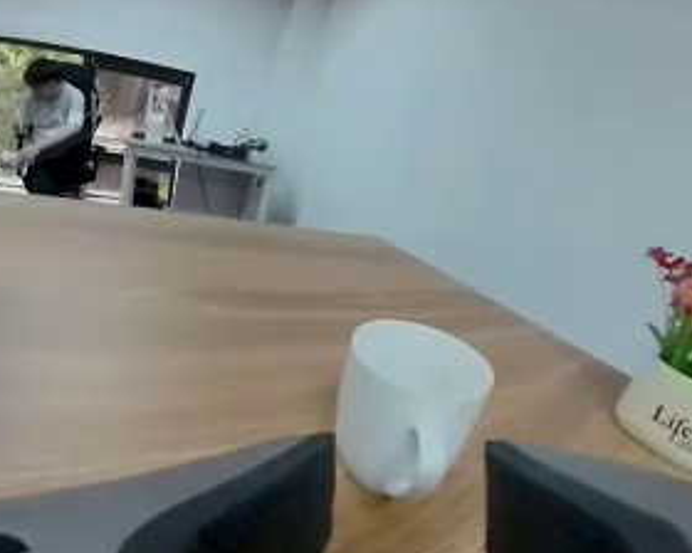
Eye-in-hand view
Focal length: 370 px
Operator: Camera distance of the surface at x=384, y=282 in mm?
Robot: 592 millimetres
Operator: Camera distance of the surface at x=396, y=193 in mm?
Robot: 1724 millimetres
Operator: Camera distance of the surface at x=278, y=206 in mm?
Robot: 2888 millimetres
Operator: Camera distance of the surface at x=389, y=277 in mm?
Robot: 626 millimetres
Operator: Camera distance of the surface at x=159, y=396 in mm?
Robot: 234 millimetres
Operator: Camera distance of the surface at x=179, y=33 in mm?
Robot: 2576 millimetres
